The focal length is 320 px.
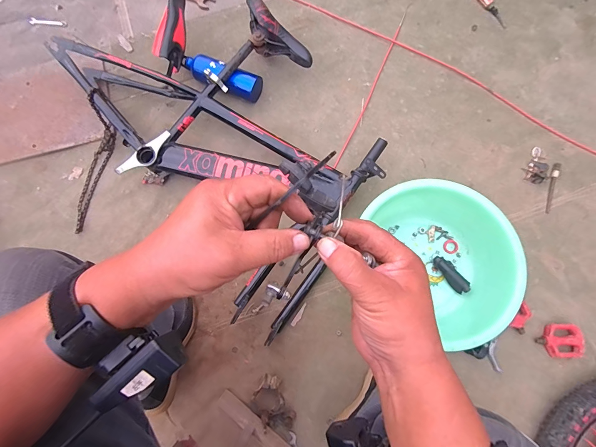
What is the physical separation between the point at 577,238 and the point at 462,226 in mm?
303

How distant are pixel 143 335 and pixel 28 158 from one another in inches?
34.81

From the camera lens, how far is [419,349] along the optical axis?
0.228 m

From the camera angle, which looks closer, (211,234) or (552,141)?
(211,234)

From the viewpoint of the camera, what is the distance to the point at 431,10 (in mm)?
955

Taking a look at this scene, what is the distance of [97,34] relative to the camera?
90.4 cm

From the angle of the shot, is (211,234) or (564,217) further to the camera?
(564,217)

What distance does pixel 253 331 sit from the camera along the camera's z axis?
2.465ft

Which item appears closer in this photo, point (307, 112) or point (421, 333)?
point (421, 333)

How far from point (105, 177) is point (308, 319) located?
2.098 feet

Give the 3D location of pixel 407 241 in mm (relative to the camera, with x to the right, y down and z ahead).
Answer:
(275, 48, 813)

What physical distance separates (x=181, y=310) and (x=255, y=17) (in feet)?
2.371

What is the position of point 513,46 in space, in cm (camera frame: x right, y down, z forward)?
(61.9, -50.8, 93.7)

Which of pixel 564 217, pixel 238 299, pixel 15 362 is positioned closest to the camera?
pixel 15 362

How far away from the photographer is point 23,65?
87.9 centimetres

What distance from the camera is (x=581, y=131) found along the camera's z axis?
883 millimetres

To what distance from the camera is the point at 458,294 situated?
764 mm

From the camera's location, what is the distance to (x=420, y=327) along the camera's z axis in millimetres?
231

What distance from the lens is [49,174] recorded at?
0.832m

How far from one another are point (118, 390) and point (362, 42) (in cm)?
101.1

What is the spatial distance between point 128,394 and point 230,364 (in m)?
0.537

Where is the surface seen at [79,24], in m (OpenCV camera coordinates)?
(-0.628, -0.570, 0.908)

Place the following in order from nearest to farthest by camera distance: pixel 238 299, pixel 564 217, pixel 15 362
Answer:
pixel 15 362
pixel 238 299
pixel 564 217
